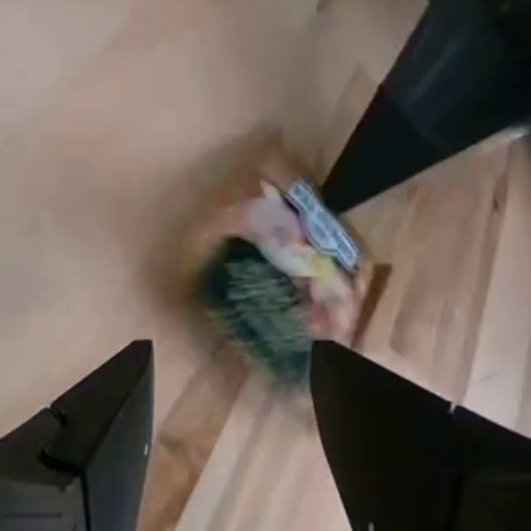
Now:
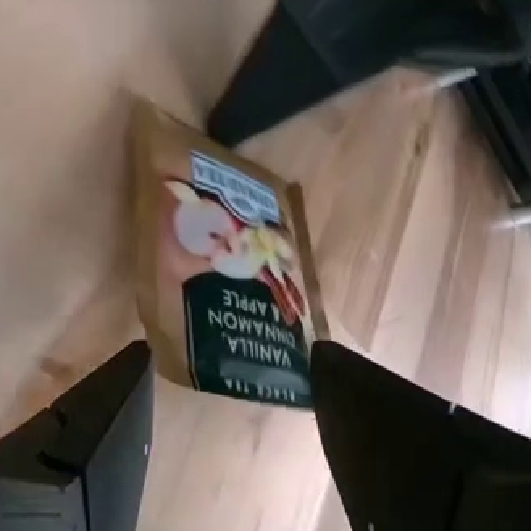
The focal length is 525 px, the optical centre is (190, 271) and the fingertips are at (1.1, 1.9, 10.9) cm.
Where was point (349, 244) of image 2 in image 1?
[432, 304]
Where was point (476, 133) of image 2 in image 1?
out of view
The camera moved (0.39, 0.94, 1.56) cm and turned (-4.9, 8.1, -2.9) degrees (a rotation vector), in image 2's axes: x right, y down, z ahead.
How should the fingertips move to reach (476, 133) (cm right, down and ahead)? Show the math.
Match in image 1: out of view, so can't triangulate
Depth by eye ≈ 29.2 cm
Right of the camera ≈ 16.1 cm
Down from the camera ≈ -7.8 cm
From the fingertips = (right, down, depth) − fingertips = (16.1, -7.8, 29.2) − (1.1, 1.9, 10.9) = (15.0, -9.7, 18.3) cm
Would the fingertips close on that exact spot? no
